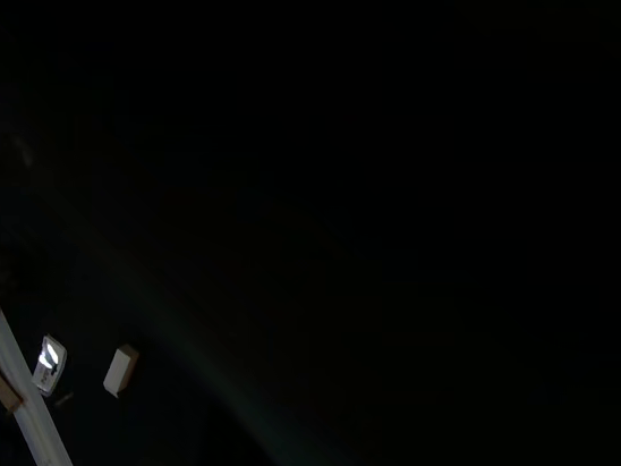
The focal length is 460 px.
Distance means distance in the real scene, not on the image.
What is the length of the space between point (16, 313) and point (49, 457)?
0.924 ft

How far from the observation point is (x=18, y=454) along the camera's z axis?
86.5 cm

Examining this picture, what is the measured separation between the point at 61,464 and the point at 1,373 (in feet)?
0.690

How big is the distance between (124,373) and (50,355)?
0.180m

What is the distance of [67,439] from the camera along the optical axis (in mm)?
828

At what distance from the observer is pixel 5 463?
87.3cm

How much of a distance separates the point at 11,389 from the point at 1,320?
0.135 metres

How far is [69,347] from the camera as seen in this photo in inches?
31.95

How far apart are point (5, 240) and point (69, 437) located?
1.249 ft

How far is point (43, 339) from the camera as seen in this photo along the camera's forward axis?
825mm

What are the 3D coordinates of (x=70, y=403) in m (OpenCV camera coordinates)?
(-0.439, 0.312, 0.821)

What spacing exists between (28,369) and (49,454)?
166mm

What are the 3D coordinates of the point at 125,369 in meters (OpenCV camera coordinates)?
(-0.306, 0.224, 0.743)

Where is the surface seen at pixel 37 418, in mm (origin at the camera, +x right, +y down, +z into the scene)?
(-518, 354, 852)

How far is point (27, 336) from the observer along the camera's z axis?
838mm

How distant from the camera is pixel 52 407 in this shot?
0.833 m

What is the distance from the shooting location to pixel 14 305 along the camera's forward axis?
84.0 cm

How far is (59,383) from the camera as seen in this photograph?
82.5cm
